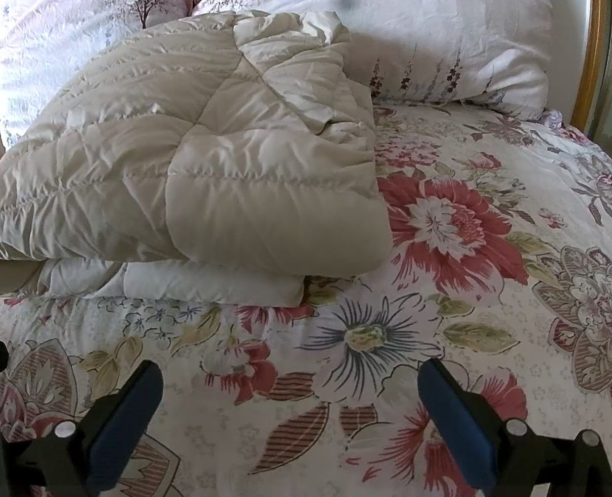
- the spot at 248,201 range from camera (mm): 116
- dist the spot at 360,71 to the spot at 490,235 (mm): 242
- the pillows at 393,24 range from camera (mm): 275
